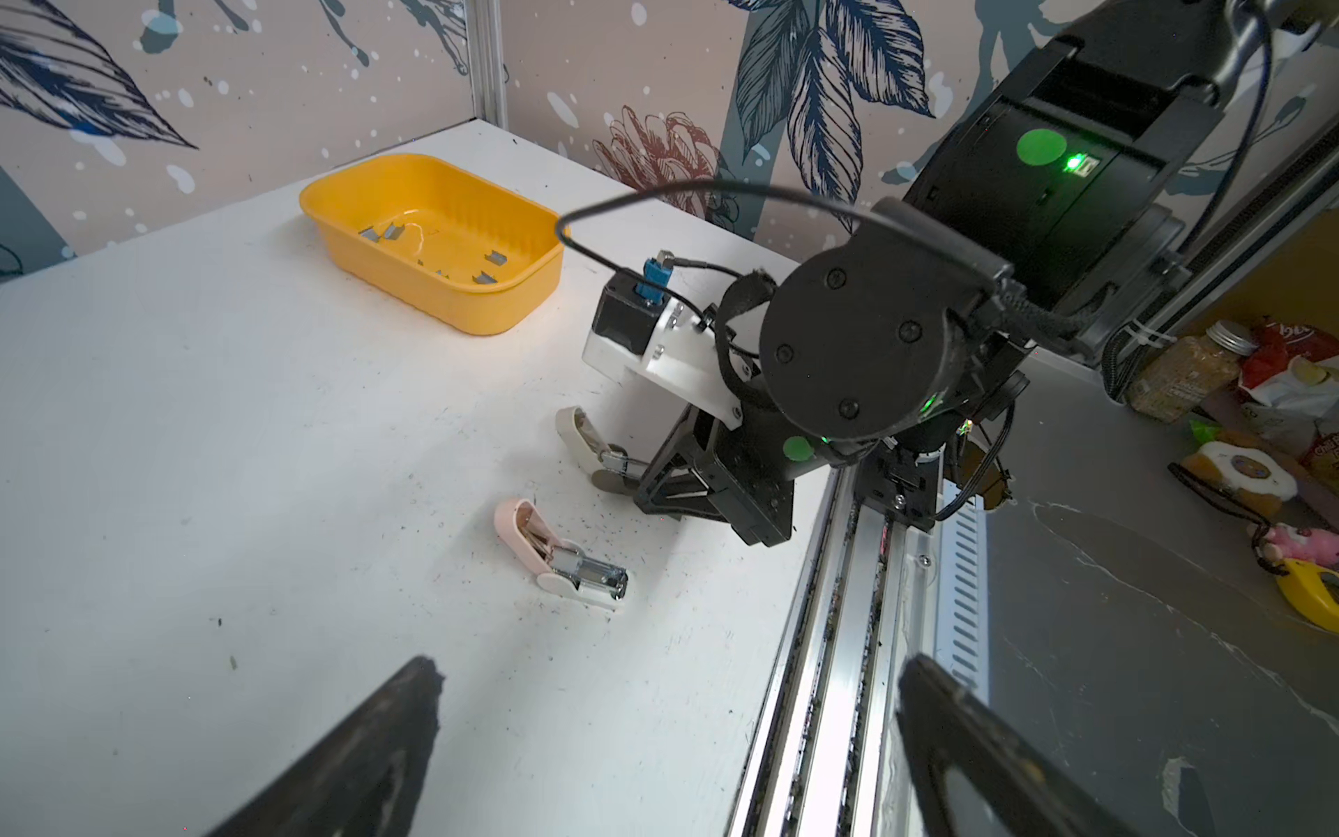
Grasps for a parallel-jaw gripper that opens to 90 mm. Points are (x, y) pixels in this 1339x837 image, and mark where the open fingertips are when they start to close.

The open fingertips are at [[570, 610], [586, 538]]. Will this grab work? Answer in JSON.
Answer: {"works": true}

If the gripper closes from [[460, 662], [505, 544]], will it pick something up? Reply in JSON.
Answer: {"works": false, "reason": "finger_hits_object"}

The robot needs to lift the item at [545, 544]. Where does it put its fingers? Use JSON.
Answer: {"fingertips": [[516, 593], [557, 497]]}

